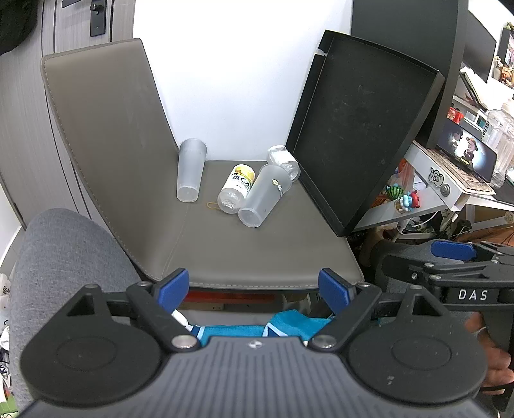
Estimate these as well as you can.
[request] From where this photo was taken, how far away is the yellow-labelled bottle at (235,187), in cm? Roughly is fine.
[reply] 54 centimeters
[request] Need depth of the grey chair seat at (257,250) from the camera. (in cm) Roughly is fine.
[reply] 48 centimeters
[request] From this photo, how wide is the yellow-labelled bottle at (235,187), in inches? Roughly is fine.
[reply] 2 inches
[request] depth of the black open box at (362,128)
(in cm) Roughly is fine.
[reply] 47 centimeters
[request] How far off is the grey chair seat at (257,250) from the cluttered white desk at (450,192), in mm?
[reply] 379 millimeters
